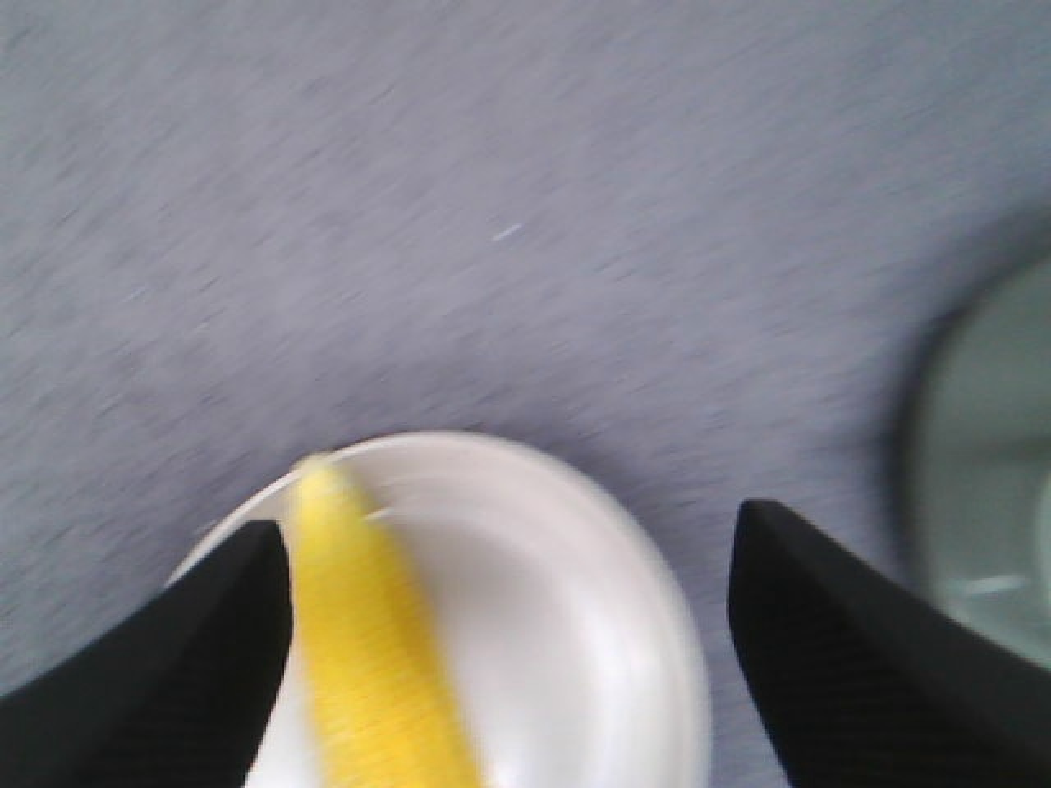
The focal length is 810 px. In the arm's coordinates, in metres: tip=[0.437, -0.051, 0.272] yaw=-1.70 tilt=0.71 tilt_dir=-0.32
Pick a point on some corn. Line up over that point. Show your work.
Corn: at (388, 729)
Spot straight below the gripper: (413, 602)
Error right in the image ≈ -0.007 m
Error up in the image ≈ -0.040 m
Image right, in the arm's axes = (cos(yaw), sin(yaw)) = (cos(-1.70), sin(-1.70)) = (-0.129, -0.992)
Image up, in the arm's axes = (-sin(yaw), cos(yaw)) = (0.992, -0.129)
Move = error right × image right + error up × image up = -0.007 × (-0.129, -0.992) + (-0.040) × (0.992, -0.129) = (-0.039, 0.012) m
Target = tip + move = (0.437, -0.051) + (-0.039, 0.012) = (0.398, -0.039) m
Length of the move = √((-0.039)² + 0.012²) = 0.041 m
Lined up before the move (within 0.02 m)? 0.041 ≥ 0.02, so no
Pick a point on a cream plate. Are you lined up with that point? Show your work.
Cream plate: at (567, 627)
Spot straight below the gripper: (413, 602)
Error right in the image ≈ 0.060 m
Error up in the image ≈ -0.008 m
Image right, in the arm's axes = (cos(yaw), sin(yaw)) = (cos(-1.70), sin(-1.70)) = (-0.129, -0.992)
Image up, in the arm's axes = (-sin(yaw), cos(yaw)) = (0.992, -0.129)
Move = error right × image right + error up × image up = 0.060 × (-0.129, -0.992) + (-0.008) × (0.992, -0.129) = (-0.016, -0.058) m
Target = tip + move = (0.437, -0.051) + (-0.016, -0.058) = (0.421, -0.109) m
Length of the move = √((-0.016)² + (-0.058)²) = 0.060 m
Lined up (within 0.02 m)? 0.060 ≥ 0.02, so no
